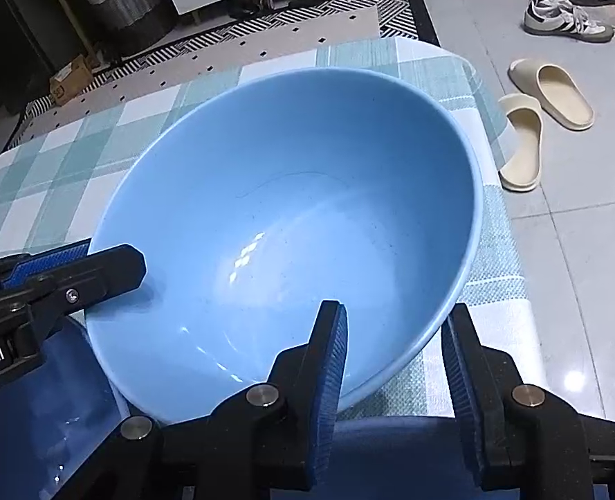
Please compare the surface at 82,183 and the surface at 436,59 and say which is nearer to the camera. Answer: The surface at 436,59
Report the depth value at the surface at 438,266. Answer: 16.6 centimeters
Which is nearest the camera out of the surface at 232,14 and the surface at 379,43? Answer: The surface at 379,43
Based on this photo, what's the distance between the surface at 232,14 and the surface at 436,59? Answer: 162.4 centimeters
